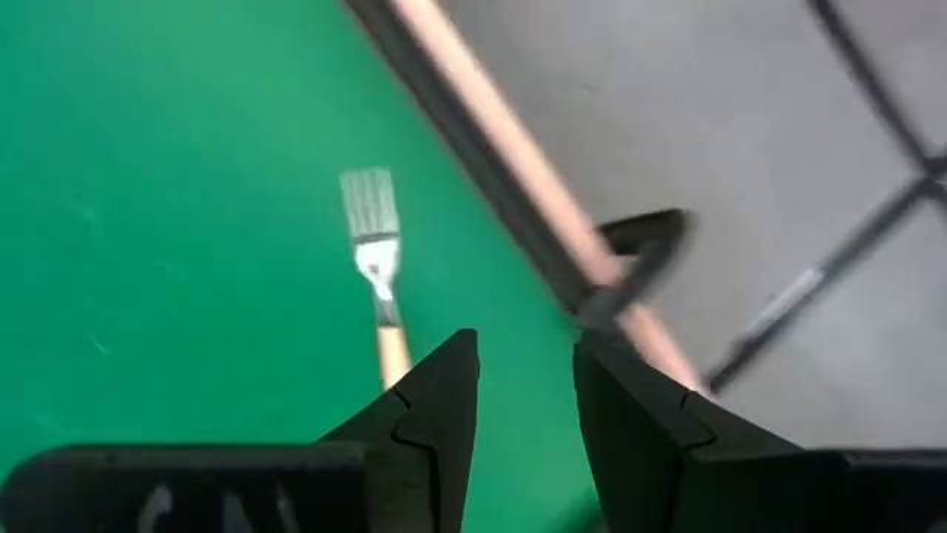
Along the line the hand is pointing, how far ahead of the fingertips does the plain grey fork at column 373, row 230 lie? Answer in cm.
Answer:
18.1 cm
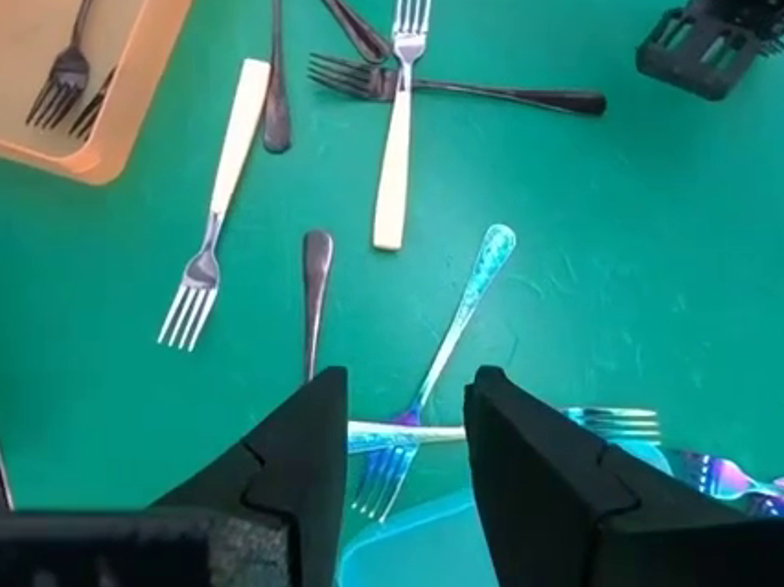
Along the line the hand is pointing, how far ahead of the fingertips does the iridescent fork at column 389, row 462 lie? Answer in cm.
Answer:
21.6 cm
